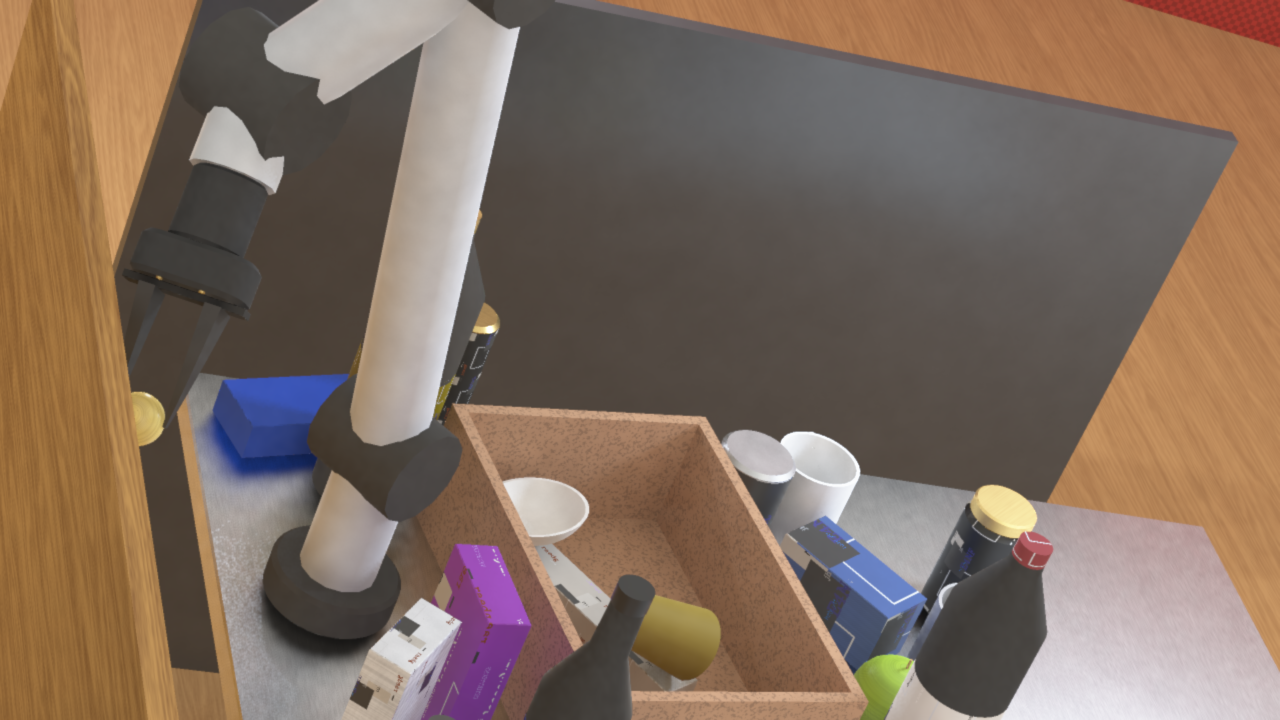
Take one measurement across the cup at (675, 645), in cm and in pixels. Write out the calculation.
True span ≈ 6.0 cm
Edge pixels: (666, 670), (692, 605)
Apparent span = √((692 - 666)² + (670 - 605)²) = 70 px
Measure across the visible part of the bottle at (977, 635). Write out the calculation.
True span ≈ 8.6 cm
Edge pixels: (939, 615), (1031, 663)
Apparent span = √((1031 - 939)² + (663 - 615)²) = 104 px
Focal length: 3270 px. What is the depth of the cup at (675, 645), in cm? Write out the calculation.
Distance = focal length · true span / apparent span = 3270 · 6.0 / 70 = 280.3 cm
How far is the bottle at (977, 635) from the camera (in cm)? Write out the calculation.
Distance = focal length · true span / apparent span = 3270 · 8.6 / 104 = 270.4 cm
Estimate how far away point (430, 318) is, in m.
2.587
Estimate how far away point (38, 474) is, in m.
2.438
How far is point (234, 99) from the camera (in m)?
2.413
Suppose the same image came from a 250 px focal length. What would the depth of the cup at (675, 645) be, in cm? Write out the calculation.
Distance = focal length · true span / apparent span = 250 · 6.0 / 70 = 21.4 cm
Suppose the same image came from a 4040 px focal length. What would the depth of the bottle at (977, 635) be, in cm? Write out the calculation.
Distance = focal length · true span / apparent span = 4040 · 8.6 / 104 = 334.1 cm
